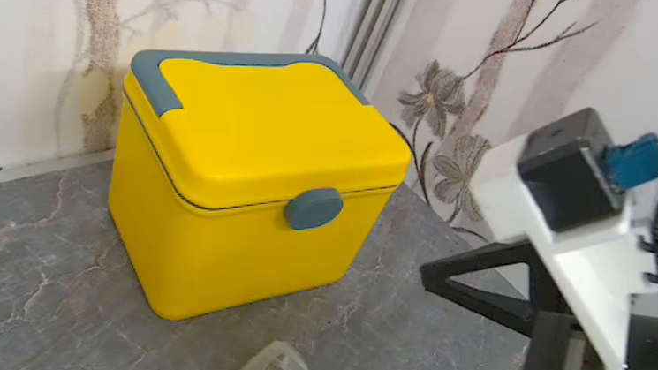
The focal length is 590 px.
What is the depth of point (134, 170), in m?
0.464
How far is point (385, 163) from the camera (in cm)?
46.5
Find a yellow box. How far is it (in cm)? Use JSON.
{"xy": [257, 160], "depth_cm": 40.4}
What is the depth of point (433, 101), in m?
0.763
